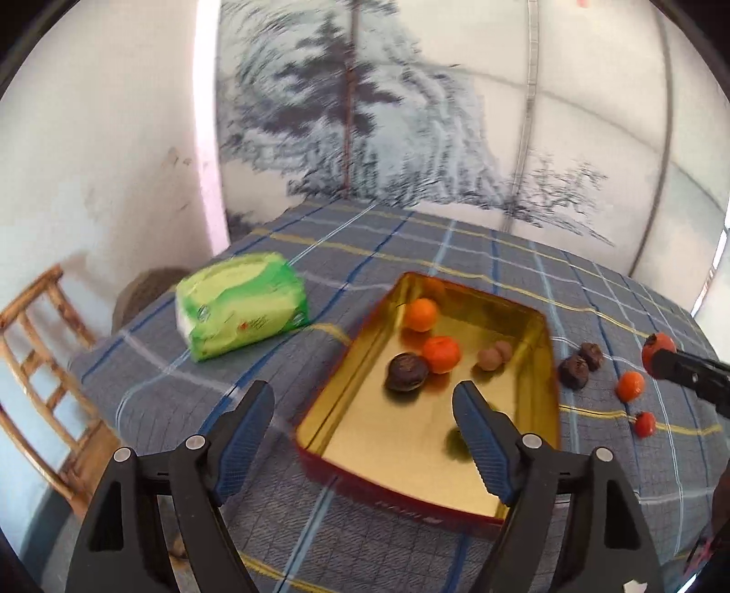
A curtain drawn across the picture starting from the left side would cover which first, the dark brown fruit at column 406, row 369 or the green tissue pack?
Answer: the green tissue pack
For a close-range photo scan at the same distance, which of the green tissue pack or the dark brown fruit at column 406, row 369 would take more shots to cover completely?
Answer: the green tissue pack
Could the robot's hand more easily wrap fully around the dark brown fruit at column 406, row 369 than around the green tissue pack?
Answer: yes
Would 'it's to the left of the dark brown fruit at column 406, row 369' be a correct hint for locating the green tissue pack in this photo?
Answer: yes
